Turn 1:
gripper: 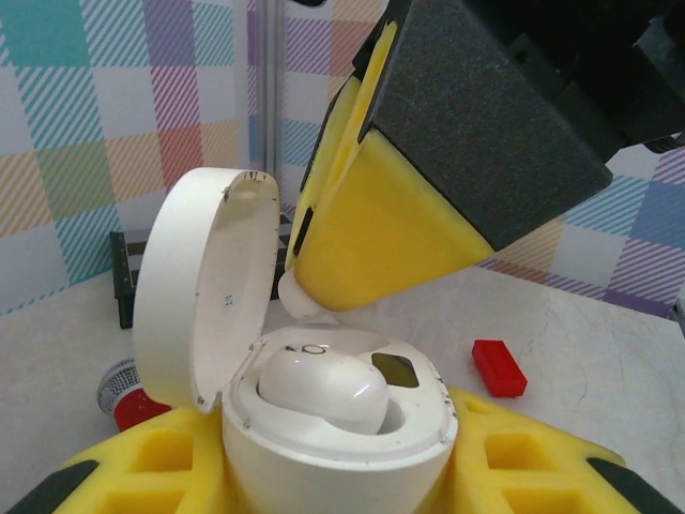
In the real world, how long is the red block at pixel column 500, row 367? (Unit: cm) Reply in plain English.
End to end, the red block at pixel column 500, row 367 spans about 6.9 centimetres.
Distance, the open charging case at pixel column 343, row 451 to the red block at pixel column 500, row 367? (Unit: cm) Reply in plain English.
The open charging case at pixel column 343, row 451 and the red block at pixel column 500, row 367 sit about 40.8 centimetres from each other.
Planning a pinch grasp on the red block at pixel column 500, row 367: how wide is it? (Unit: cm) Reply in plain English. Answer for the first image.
Width-wise, the red block at pixel column 500, row 367 comes in at 3.9 centimetres.
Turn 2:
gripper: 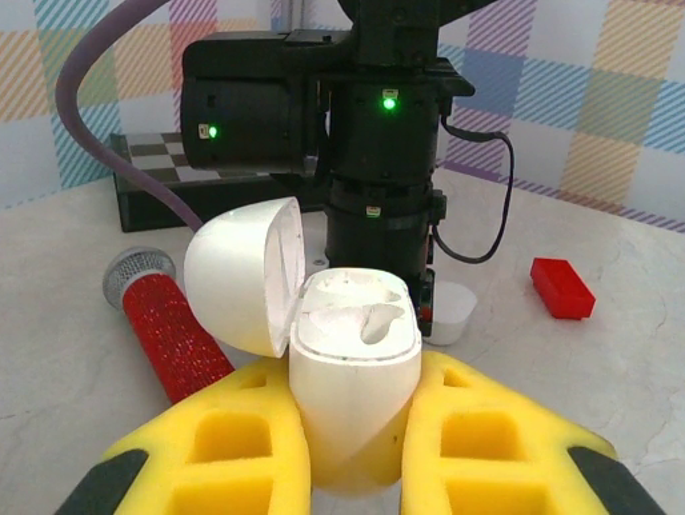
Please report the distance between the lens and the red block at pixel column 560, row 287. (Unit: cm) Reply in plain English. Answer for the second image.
The picture puts the red block at pixel column 560, row 287 at a depth of 44.8 centimetres.
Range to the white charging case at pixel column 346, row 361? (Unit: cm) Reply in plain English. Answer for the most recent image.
The picture puts the white charging case at pixel column 346, row 361 at a depth of 7.0 centimetres.
